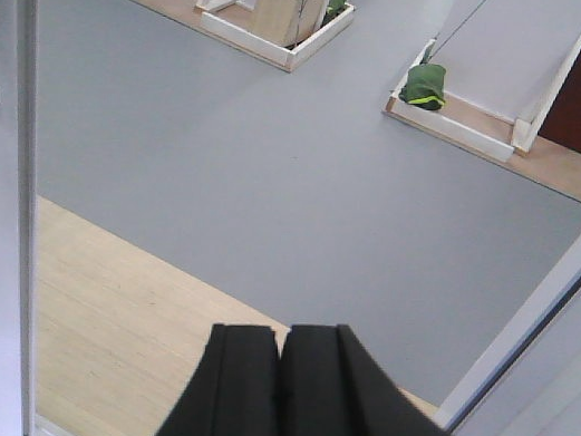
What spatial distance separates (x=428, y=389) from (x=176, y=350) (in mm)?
678

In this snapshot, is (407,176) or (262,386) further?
(407,176)

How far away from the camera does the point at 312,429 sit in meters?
0.083

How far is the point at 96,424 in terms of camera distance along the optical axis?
113.2 cm

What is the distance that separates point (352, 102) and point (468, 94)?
2.564 feet

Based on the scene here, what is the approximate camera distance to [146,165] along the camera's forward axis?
6.137 ft

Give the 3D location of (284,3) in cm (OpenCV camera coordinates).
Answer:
(-2.7, -105.8, 273.8)

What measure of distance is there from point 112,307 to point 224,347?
135.6 cm

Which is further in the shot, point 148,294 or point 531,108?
point 531,108

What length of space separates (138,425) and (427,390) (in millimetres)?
758

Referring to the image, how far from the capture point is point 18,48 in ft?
1.802

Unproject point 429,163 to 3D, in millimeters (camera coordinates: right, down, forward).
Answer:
(626, -245, 2493)

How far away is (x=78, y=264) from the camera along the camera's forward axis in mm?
1443

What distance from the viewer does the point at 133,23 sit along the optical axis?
273.6cm

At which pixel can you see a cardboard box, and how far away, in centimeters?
(287,12), 275.5 centimeters

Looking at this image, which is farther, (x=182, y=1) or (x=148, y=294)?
(x=182, y=1)

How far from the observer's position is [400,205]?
7.058ft

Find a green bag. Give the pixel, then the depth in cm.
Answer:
(427, 84), 272.4 cm

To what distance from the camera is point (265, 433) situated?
0.081 meters
